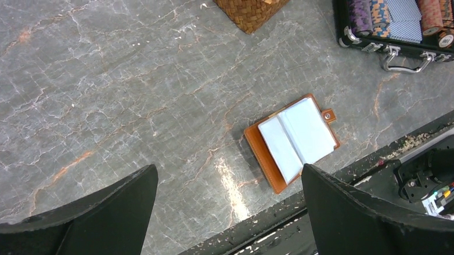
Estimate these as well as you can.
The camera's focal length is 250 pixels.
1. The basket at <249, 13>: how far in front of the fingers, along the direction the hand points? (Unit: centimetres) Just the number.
29.9
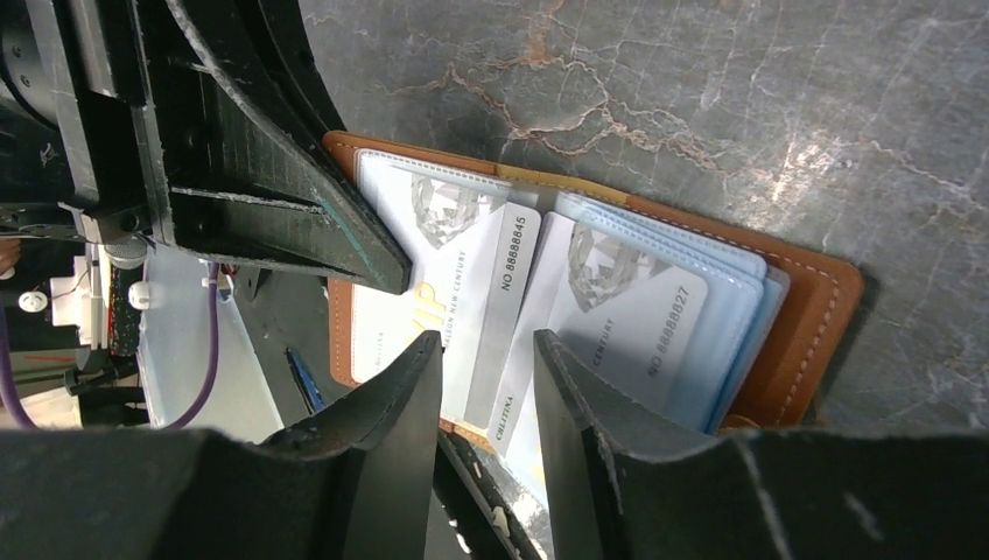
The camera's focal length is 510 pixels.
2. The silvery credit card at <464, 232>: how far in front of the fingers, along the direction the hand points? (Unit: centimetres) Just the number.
2.9
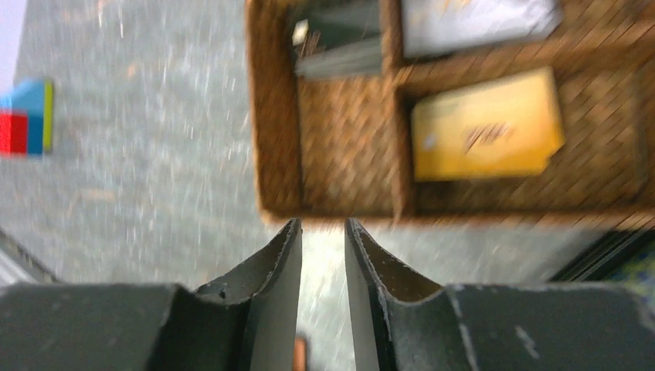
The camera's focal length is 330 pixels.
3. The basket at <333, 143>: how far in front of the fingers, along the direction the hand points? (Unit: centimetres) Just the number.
14.8
